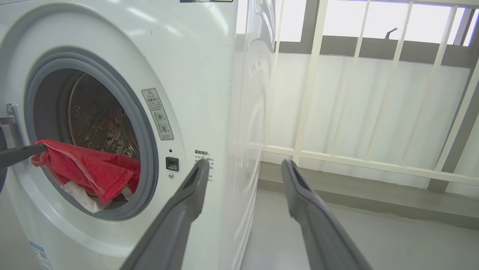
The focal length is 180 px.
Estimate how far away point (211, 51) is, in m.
0.222
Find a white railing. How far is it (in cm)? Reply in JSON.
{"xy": [363, 162], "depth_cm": 104.9}
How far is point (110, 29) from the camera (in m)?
0.258
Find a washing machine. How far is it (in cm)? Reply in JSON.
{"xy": [135, 76], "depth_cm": 27.6}
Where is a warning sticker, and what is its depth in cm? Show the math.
Pixel: (150, 95)
Edge pixels: (148, 88), (168, 139)
Size in pixels = √((168 − 148)² + (139 − 88)²) = 55 px
Real size ≈ 8.3 cm
Distance = focal length × real size / size in pixels = 180 × 8.3 / 55 = 27.2 cm
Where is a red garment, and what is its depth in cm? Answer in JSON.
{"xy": [102, 171], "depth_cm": 33.8}
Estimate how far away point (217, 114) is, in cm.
24.0
